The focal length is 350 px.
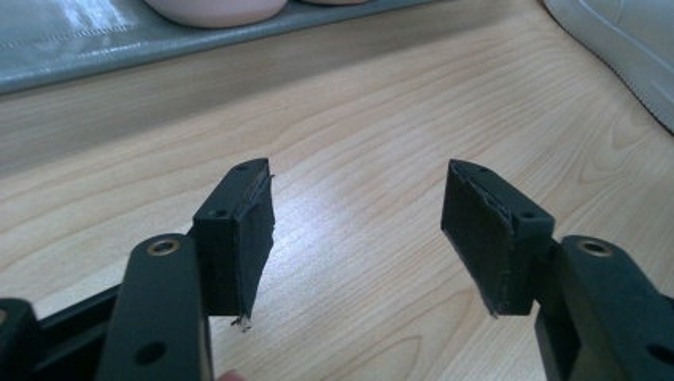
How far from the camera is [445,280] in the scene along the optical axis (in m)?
0.174

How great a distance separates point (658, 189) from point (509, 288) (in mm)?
282

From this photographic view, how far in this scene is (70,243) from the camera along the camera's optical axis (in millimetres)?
136

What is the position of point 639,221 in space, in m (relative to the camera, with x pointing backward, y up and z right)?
(-0.241, -0.022, 0.213)

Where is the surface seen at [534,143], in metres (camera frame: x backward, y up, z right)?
(-0.254, 0.035, 0.147)

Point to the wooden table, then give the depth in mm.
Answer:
(358, 119), 215 mm

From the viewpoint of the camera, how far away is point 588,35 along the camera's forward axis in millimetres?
360

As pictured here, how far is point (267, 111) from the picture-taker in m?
0.199

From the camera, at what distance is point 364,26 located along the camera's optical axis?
0.271 m

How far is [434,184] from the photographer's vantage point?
0.205m

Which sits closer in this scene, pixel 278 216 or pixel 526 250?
pixel 526 250

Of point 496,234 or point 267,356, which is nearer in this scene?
point 496,234

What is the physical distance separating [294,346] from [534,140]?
0.740 feet

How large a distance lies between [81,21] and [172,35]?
0.153 feet

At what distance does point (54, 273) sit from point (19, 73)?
0.102m

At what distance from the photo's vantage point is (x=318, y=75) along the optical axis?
0.226 m

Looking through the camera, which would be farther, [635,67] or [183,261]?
[635,67]

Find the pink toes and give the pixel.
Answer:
[215,11]

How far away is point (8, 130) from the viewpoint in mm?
151
